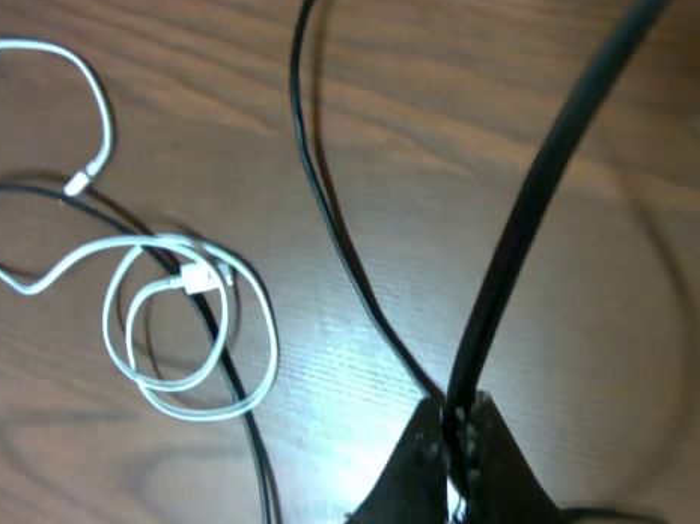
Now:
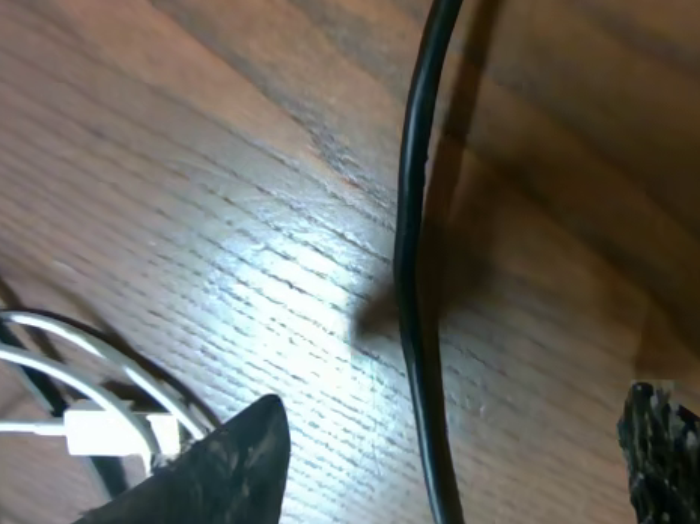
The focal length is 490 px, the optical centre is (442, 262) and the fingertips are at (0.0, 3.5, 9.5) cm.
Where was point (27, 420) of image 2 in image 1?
[164, 279]
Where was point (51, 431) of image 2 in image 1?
[176, 284]
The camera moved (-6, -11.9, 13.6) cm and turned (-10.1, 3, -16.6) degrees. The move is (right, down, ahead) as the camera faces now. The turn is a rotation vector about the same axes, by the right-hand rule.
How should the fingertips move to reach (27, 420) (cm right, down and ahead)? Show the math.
Match in image 1: (164, 279)
Lens distortion: small
Without the rotation = (164, 279) rotated by (10.1, -3, 16.6) degrees = (142, 103)
Disparity in y = 103 - 420 = -317 px
Pixels from centre = 103 - 262 = -159 px
Depth = (focal length × move down - pixels from centre × move ahead) / disparity = (490 × (-11.9) - (-159) × 13.6) / (-317) = (-5831 - (-2162.4)) / (-317) = -3668.6 / (-317) = 11.6 cm
Right of the camera ≈ -10.0 cm
Down from the camera ≈ 3.8 cm
Offset = (right, down, depth) - fingertips = (-10.0, 3.8, 11.6) - (0.0, 3.5, 9.5) = (-10.0, 0.3, 2.1) cm
Would closing now pinch that exact spot? no
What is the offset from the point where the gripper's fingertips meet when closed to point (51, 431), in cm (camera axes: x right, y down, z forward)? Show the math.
Match in image 1: (176, 284)
Lens distortion: small
Without the rotation = (176, 284) rotated by (10.1, -3, 16.6) degrees = (154, 112)
Disparity in y = 112 - 431 = -319 px
Pixels from centre = 112 - 262 = -150 px
Depth = (focal length × move down - pixels from centre × move ahead) / disparity = (490 × (-11.9) - (-150) × 13.6) / (-319) = (-5831 - (-2040)) / (-319) = -3791 / (-319) = 11.9 cm
Right of the camera = (x - centre x) × depth / focal length = (51 - 442) × 11.9 / 490 = -9.5 cm
Down from the camera = (y - centre y) × depth / focal length = (431 - 262) × 11.9 / 490 = 4.1 cm
Offset = (right, down, depth) - fingertips = (-9.5, 4.1, 11.9) - (0.0, 3.5, 9.5) = (-9.5, 0.6, 2.4) cm
Would closing now pinch that exact spot? no
